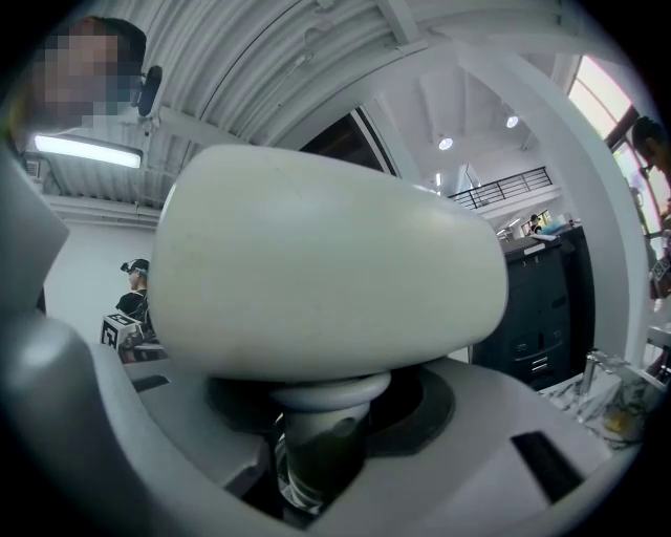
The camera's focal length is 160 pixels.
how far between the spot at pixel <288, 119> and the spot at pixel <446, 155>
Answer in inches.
221.2in

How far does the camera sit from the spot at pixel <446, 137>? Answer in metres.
3.562m

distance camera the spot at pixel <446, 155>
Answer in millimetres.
4000mm

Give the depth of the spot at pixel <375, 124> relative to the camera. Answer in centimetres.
84.9cm

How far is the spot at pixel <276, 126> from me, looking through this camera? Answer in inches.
42.9in

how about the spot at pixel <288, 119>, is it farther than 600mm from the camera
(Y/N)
Y

